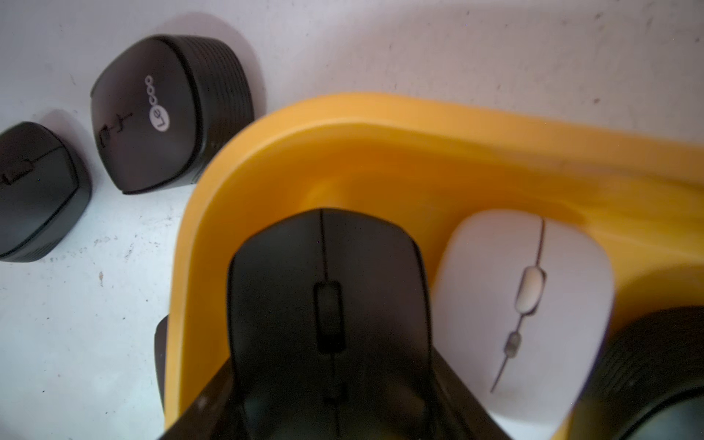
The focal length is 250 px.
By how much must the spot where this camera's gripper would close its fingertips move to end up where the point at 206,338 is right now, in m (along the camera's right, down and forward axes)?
(-0.053, -0.007, 0.002)

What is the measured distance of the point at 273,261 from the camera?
71 mm

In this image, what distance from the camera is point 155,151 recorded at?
0.114 meters

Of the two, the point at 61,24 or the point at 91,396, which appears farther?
the point at 91,396

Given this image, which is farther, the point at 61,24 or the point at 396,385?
the point at 61,24

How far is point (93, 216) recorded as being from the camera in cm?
16.6

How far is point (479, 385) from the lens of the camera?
9.0cm

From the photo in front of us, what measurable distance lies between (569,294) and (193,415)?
12.1 centimetres

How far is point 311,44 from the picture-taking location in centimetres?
11.5

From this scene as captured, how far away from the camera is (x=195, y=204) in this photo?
0.077m

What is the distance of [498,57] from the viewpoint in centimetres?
9.9

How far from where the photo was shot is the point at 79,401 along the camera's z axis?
208 millimetres

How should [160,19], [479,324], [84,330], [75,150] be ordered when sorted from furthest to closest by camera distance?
[84,330], [75,150], [160,19], [479,324]

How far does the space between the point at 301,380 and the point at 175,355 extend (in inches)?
2.08

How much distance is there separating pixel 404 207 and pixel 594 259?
0.226ft

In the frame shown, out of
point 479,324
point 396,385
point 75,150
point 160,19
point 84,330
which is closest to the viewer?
point 396,385

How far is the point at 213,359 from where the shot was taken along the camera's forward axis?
0.102 metres

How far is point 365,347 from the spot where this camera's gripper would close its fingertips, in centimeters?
3.2

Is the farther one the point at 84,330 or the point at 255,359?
the point at 84,330

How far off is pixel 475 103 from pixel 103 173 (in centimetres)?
21.7

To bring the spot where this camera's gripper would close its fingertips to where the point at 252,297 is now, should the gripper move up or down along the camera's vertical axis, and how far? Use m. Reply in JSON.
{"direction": "up", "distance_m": 0.030}

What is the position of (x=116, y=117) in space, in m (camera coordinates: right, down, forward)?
(-0.105, -0.044, 0.115)

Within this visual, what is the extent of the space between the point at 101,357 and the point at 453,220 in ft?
0.880

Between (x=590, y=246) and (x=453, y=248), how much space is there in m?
0.048

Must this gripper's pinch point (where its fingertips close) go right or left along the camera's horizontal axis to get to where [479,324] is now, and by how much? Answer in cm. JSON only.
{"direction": "right", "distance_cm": 5.0}

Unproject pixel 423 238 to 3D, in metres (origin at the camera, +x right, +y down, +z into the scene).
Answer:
(0.039, 0.008, 0.116)

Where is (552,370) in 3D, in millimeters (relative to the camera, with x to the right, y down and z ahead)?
(73, 49, 85)
